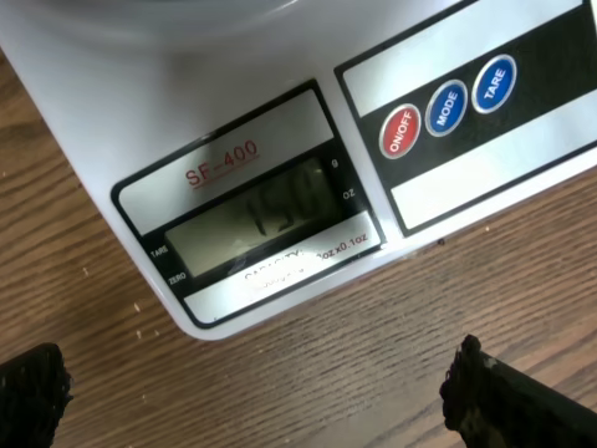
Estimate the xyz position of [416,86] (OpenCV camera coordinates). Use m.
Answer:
(0.032, -0.038, 0.115)

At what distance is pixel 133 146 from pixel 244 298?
5.8 centimetres

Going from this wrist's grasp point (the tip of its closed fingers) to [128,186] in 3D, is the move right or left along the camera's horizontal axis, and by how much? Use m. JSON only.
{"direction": "left", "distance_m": 0.041}

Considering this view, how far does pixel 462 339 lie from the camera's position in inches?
6.15

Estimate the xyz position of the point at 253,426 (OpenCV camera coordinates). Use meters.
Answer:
(-0.018, 0.081, 0.159)

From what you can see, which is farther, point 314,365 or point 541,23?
point 314,365

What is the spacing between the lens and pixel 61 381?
91 mm

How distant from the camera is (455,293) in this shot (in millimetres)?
152

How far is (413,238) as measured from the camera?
13.0cm

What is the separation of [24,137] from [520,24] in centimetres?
15.6

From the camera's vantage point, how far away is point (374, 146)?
0.12 meters

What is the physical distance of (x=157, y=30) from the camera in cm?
10.3

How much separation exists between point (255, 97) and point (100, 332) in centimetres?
10.5

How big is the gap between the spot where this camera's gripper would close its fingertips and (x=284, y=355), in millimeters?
61

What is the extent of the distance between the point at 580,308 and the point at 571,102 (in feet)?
0.26

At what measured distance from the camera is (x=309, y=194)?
0.12 meters

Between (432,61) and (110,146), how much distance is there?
0.305 feet

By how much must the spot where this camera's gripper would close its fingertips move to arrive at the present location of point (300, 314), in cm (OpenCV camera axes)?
(0.9, -0.1, 5.5)

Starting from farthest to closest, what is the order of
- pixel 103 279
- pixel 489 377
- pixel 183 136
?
pixel 103 279
pixel 183 136
pixel 489 377

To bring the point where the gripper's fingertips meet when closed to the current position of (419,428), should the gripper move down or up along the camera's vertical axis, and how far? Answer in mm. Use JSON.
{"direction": "down", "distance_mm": 47}

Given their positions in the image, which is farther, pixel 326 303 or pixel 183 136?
pixel 326 303

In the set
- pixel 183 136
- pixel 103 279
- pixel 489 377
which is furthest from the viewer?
pixel 103 279

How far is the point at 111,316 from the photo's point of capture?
5.73 inches

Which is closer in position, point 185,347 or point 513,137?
point 513,137

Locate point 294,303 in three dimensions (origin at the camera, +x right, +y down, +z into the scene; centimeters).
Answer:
(-0.2, 2.6, 13.4)

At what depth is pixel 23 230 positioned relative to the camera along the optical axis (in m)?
0.14
